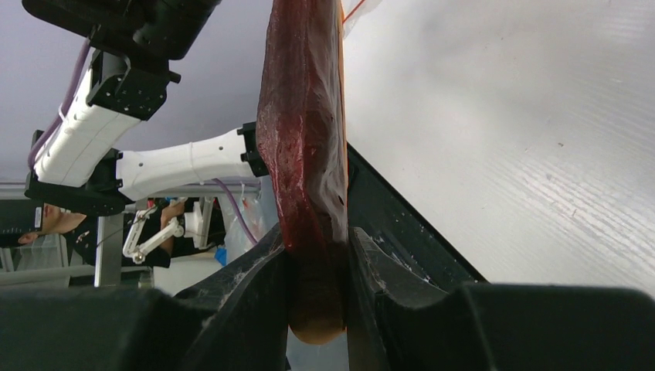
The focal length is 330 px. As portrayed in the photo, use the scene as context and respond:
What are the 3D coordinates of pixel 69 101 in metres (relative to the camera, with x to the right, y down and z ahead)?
(-0.288, -0.093, 0.371)

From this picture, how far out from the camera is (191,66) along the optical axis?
69.8cm

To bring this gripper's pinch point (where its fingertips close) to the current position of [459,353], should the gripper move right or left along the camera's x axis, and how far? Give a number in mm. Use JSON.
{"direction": "right", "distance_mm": 16}

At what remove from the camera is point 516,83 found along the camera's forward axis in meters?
0.310

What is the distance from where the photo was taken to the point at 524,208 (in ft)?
0.997

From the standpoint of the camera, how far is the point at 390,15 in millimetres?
465

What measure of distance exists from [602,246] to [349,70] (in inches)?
16.49

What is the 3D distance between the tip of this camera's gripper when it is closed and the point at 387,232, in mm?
332

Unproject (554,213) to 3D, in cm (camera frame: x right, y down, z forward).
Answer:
(19.6, 2.5, 28.1)

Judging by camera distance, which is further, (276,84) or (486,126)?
(486,126)

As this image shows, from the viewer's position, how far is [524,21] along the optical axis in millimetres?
303

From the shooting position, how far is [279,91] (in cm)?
10.4

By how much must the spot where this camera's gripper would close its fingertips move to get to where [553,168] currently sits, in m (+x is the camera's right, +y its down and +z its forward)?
(0.198, -0.032, 0.133)

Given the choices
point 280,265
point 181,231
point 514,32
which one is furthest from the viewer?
point 181,231

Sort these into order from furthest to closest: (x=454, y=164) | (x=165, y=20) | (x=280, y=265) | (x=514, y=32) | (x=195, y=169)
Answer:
(x=195, y=169), (x=454, y=164), (x=514, y=32), (x=165, y=20), (x=280, y=265)

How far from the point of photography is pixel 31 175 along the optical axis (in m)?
0.421

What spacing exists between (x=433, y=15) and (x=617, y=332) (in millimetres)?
438

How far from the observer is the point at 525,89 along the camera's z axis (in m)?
0.303

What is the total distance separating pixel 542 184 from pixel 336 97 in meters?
0.258

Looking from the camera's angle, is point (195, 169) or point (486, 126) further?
point (195, 169)

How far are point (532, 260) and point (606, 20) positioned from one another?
0.656ft

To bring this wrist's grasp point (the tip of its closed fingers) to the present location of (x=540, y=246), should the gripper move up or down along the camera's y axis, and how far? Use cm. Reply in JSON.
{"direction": "down", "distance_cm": 3.7}

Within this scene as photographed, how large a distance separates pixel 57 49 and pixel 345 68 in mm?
505

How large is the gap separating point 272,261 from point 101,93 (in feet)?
1.078

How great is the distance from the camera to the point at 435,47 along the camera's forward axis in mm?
395

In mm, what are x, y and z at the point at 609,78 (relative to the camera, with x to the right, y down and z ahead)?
(215, -80, 249)
